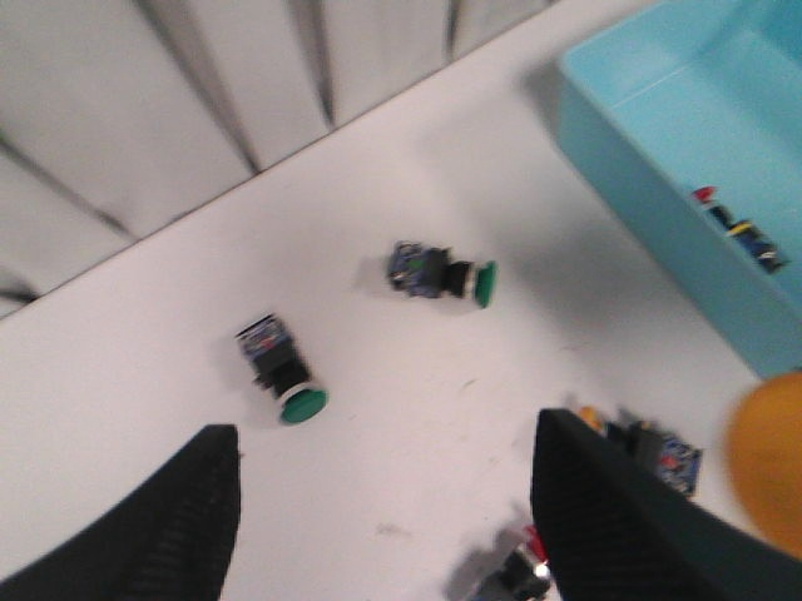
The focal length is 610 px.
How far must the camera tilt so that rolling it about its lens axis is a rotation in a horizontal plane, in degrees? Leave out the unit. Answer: 19
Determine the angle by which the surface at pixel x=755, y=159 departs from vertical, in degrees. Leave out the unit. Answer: 90
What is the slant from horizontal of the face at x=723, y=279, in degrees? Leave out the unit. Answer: 85
